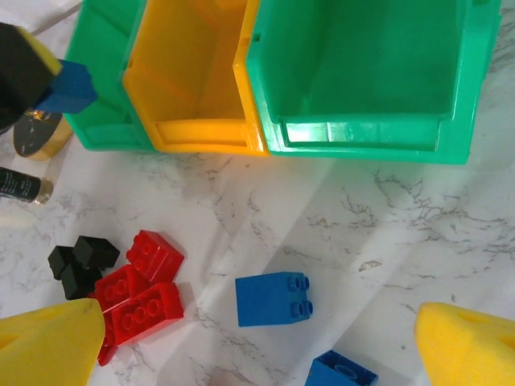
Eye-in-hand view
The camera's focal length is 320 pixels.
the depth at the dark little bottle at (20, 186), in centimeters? 40.2 cm
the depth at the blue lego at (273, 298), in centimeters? 19.9 cm
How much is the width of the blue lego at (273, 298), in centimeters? 3.1 cm
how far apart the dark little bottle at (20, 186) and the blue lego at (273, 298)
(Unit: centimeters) 38.1 cm
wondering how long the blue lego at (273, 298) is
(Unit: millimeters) 49 mm
